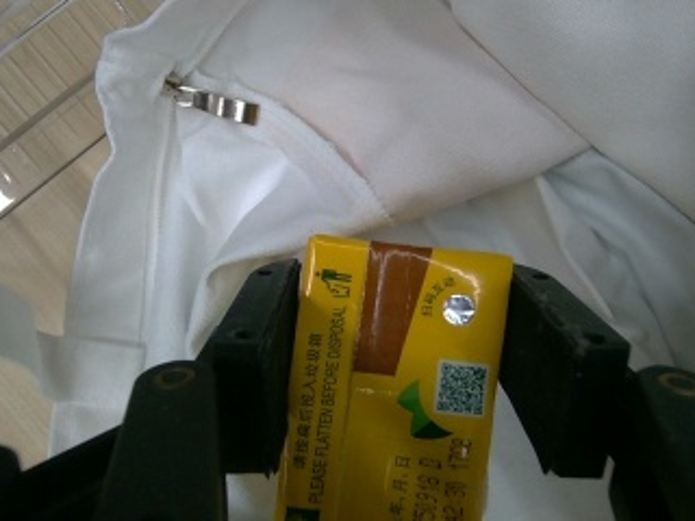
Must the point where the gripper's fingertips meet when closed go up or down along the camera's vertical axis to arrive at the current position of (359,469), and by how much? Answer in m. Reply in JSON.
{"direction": "down", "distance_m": 0.031}

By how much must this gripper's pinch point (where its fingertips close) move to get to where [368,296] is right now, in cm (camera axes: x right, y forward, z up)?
(-0.6, -2.9, 0.0)

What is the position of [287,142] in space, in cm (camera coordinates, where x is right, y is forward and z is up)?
(-2.2, 17.2, 4.3)

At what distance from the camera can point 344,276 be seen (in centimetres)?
8.4

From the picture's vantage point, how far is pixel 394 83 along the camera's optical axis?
0.540 ft

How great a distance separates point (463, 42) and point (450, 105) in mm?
27

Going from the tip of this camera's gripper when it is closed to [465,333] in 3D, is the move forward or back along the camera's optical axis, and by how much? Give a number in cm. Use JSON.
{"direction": "back", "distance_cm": 2.8}

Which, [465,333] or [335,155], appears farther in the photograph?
[335,155]

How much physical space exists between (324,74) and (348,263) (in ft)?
0.373

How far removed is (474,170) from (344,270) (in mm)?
90

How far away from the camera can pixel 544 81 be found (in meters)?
0.153

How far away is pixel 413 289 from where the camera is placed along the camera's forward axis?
84 mm

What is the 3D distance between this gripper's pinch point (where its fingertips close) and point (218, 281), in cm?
6.6

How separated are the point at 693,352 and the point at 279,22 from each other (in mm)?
202

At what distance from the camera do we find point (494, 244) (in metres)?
0.194

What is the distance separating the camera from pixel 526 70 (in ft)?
0.506

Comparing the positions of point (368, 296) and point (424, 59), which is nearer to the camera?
point (368, 296)

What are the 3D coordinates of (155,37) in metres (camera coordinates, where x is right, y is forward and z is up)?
(-0.060, 0.147, 0.070)

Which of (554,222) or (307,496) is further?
(554,222)

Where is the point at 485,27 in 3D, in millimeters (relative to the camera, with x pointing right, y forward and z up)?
(45, 154, 77)

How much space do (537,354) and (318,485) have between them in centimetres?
4.5

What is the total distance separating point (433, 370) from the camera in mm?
84

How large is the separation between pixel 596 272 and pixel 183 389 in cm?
17.1

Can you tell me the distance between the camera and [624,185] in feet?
0.542

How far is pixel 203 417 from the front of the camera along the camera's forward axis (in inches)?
2.25
